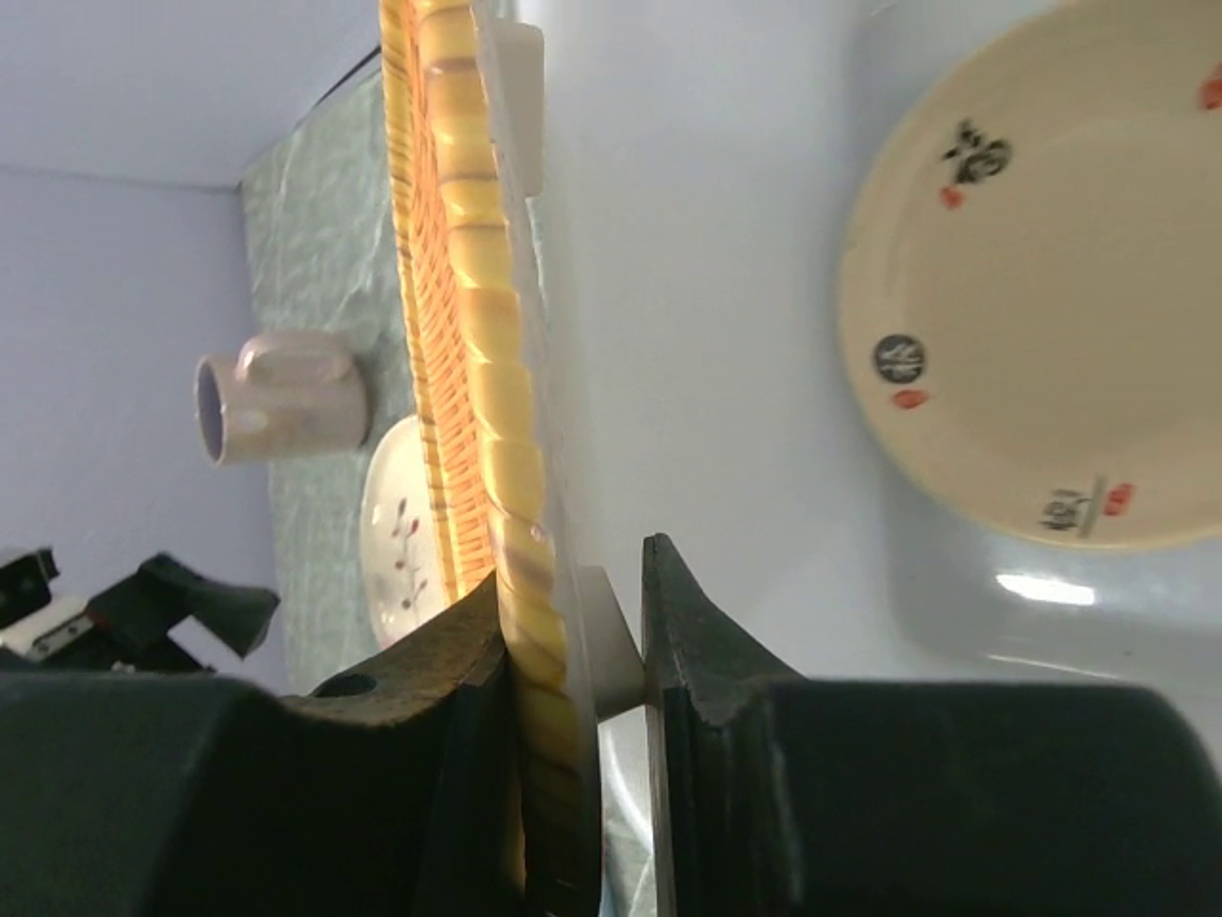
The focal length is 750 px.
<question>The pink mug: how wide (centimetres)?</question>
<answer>I'd put it at 13.4 cm.</answer>
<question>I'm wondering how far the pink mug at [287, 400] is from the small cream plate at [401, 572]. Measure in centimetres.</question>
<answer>About 18.3 cm.</answer>
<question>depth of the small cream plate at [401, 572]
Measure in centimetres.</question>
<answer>Roughly 51.3 cm.</answer>
